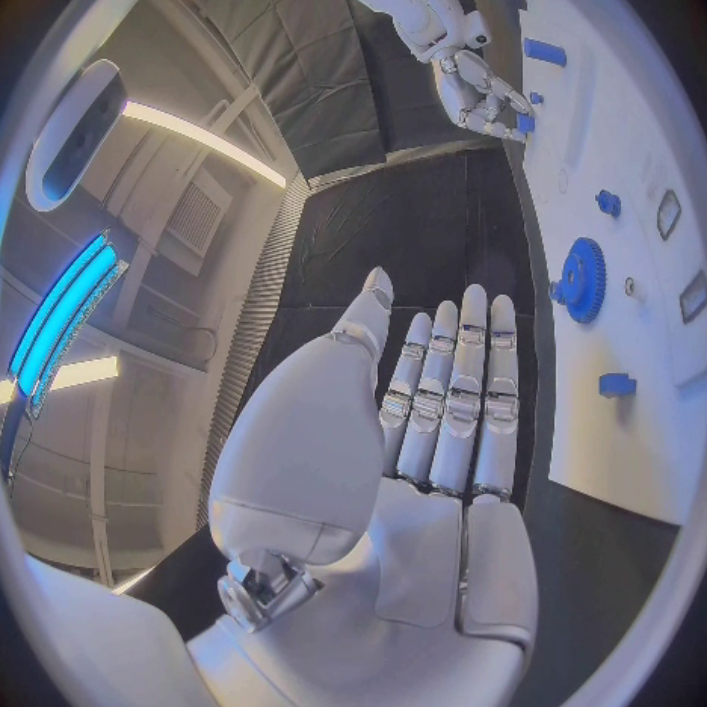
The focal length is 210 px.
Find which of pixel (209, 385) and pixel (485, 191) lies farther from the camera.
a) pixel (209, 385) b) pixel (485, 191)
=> a)
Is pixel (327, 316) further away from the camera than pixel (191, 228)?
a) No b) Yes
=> a)
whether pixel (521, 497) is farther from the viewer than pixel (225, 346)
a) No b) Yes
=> a)
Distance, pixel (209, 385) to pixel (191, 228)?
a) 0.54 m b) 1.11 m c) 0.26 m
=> b)
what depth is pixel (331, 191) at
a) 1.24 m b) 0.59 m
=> a)
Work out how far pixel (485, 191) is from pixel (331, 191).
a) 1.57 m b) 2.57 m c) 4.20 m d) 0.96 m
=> d)
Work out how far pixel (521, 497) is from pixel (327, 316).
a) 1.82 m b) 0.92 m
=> b)
